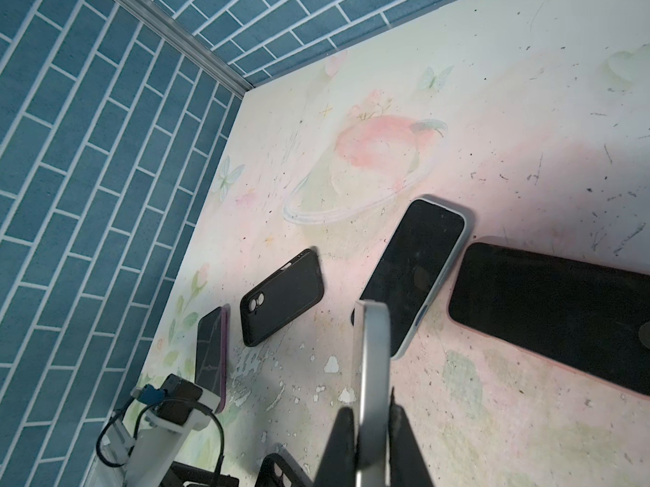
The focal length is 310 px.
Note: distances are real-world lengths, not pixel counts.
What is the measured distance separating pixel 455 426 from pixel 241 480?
28.2 centimetres

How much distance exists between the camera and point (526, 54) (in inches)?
11.68

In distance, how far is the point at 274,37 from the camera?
63.7 cm

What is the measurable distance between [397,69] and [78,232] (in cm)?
63.0

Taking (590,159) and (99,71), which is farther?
(99,71)

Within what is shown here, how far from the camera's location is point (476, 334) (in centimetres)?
25.0

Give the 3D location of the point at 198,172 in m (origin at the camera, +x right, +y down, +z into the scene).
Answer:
(-0.288, -0.154, 0.777)

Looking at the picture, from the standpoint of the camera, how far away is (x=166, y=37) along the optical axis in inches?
28.00

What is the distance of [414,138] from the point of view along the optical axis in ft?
1.199

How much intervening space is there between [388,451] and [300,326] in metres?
0.329

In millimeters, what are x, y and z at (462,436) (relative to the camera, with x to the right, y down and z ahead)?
(111, 145, 234)

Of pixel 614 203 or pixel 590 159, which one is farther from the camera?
pixel 590 159

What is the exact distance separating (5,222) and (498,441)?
0.759 metres

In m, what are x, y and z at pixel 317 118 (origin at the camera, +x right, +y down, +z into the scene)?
(-0.007, -0.196, 0.528)

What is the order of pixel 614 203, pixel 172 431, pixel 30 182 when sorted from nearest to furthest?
pixel 614 203, pixel 172 431, pixel 30 182

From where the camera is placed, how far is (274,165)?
0.576 meters

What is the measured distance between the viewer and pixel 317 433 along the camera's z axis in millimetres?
333

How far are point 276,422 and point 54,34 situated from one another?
70.6cm

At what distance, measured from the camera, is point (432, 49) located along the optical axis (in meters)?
0.392

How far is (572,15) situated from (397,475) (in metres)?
0.404

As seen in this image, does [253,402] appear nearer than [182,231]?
Yes

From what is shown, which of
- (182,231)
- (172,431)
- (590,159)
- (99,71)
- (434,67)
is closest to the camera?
(590,159)

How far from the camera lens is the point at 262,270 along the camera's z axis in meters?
0.498
